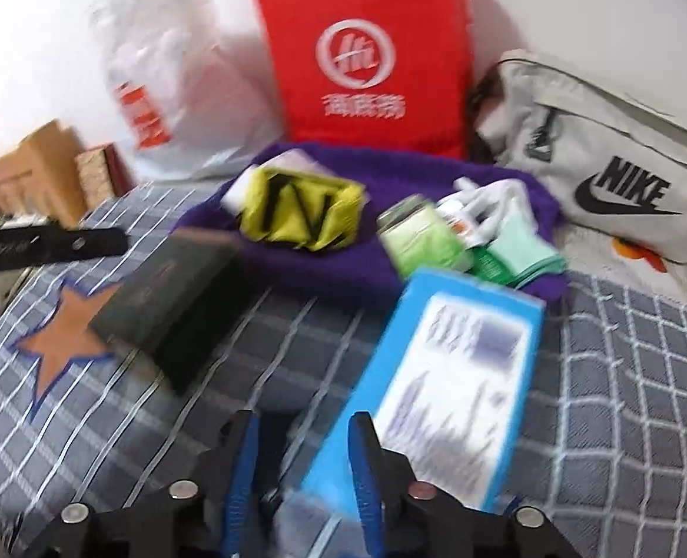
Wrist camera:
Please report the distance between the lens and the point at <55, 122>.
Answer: 66.4cm
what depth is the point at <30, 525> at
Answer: 14.9cm
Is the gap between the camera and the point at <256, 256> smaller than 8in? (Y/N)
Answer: N
